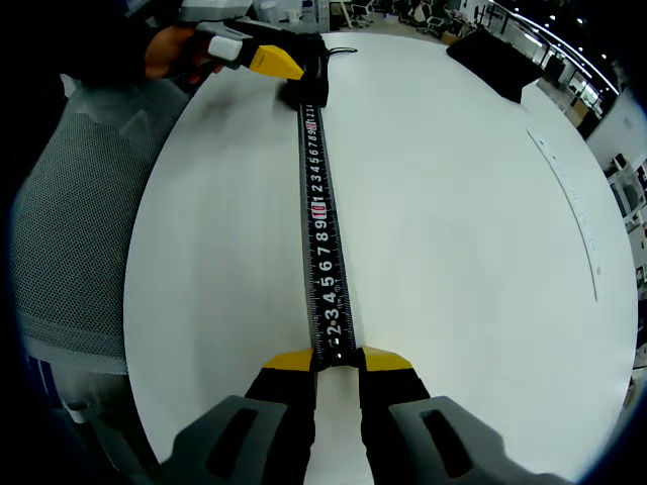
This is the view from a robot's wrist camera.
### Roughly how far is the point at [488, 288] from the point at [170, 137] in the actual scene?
roughly 16.3 in

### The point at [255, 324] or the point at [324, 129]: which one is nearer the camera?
the point at [255, 324]

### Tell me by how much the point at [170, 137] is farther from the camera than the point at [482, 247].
roughly 2.7 in

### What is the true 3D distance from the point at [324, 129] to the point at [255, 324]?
roughly 7.0 in

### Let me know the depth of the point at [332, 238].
roughly 5.4 in

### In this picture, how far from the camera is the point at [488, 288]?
roughly 5.3 in

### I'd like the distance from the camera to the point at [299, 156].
roughly 6.9 in

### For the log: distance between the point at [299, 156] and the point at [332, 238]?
roughly 3.5 in

